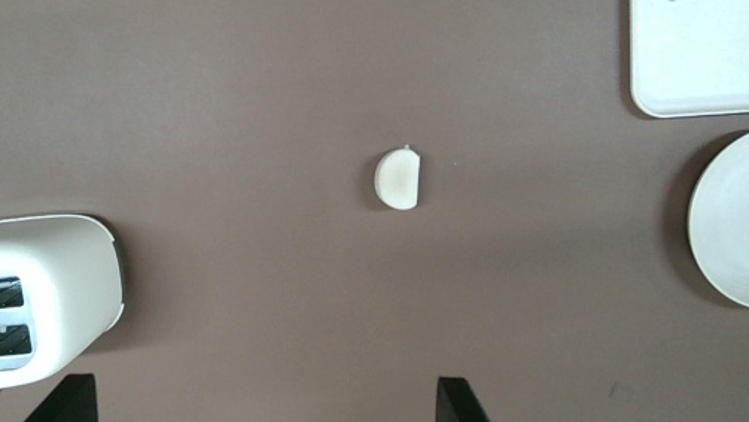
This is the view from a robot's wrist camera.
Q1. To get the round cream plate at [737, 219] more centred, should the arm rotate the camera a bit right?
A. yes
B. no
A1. A. yes

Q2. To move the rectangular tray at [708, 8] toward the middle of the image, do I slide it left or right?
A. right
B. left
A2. B. left

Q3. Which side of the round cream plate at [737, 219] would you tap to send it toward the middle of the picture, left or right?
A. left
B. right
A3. B. right

